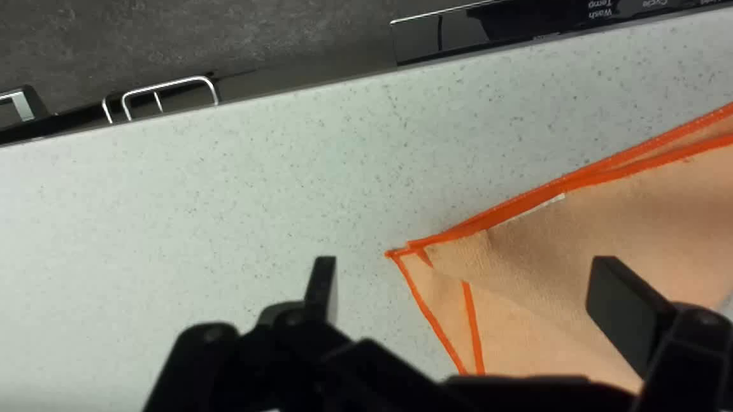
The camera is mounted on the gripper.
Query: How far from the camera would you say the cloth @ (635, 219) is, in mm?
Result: 271 mm
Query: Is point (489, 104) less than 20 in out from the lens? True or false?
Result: true
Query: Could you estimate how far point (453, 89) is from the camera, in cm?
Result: 27.5 cm
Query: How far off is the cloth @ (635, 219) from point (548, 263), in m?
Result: 0.054 m
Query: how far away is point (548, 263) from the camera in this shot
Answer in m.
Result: 0.287 m
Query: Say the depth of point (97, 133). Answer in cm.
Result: 35.2 cm
